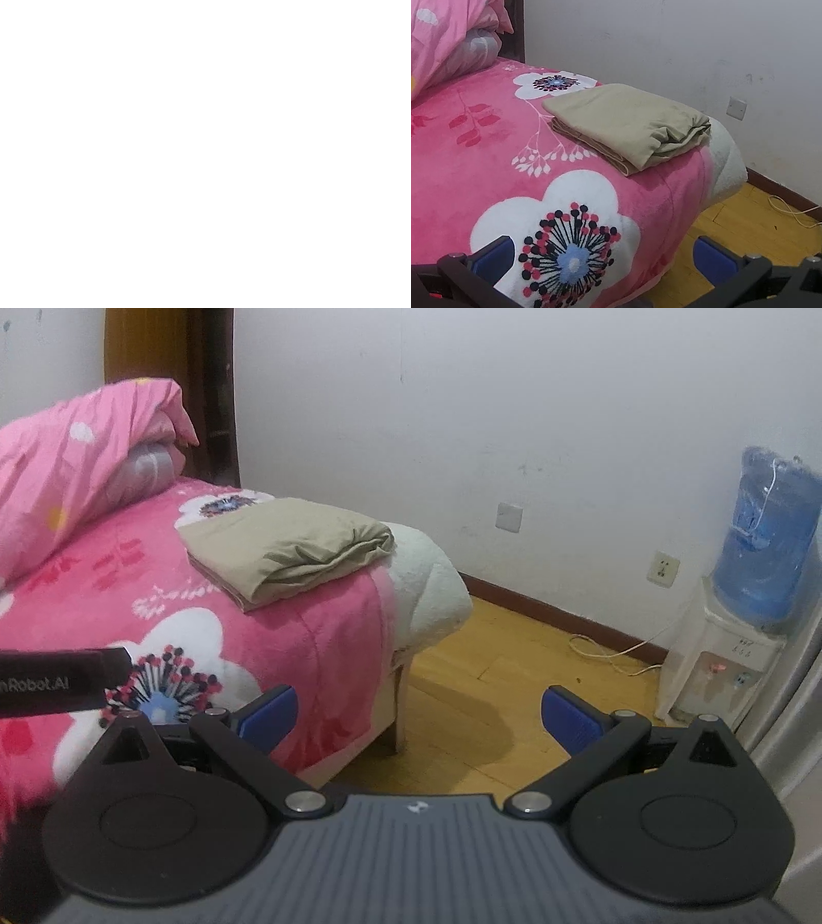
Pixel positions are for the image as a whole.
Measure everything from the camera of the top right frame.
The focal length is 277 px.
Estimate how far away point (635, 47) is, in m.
1.324
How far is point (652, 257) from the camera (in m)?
0.426
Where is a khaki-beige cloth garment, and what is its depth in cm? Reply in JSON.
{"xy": [623, 121], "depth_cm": 44.0}
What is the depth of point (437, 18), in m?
0.654
